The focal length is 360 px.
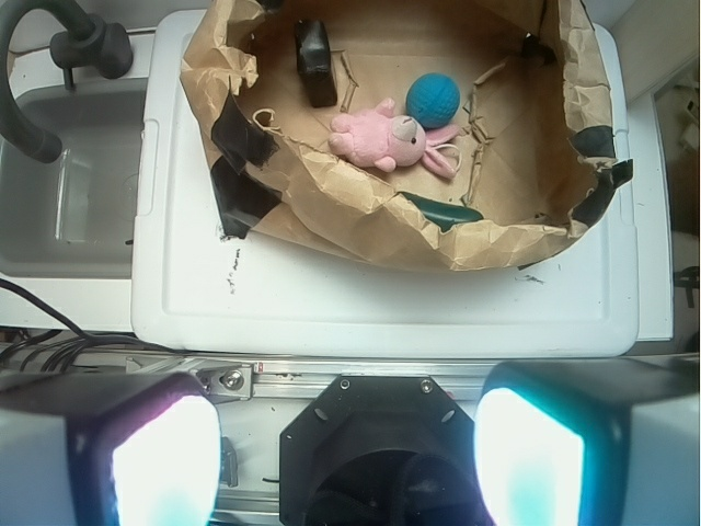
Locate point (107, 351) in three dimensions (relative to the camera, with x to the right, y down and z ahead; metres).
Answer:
(-0.181, 0.066, 0.281)

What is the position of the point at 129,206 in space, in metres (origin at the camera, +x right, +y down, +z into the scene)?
(-0.167, -0.051, 0.290)

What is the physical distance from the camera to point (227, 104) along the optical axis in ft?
0.600

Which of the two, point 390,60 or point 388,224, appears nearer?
point 388,224

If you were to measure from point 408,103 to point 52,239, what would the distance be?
1.023 ft

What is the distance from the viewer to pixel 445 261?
175 mm

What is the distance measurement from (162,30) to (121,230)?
17.6 cm

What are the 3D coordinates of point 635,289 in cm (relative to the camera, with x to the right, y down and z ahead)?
(25.0, 1.8, 28.0)

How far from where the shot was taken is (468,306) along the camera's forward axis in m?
0.279

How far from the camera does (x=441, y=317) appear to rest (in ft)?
0.915

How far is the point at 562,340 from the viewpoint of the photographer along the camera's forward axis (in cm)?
27.7

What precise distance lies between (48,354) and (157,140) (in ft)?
0.645

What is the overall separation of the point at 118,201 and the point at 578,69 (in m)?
0.337

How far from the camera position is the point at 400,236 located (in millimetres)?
174

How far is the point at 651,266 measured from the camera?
11.16 inches

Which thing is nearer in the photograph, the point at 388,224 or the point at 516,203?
the point at 388,224

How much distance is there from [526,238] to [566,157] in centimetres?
15.5

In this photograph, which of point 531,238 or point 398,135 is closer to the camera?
point 531,238

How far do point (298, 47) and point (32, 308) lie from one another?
0.300 m

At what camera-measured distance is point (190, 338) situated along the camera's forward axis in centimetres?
27.6

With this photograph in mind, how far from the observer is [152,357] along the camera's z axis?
280 millimetres
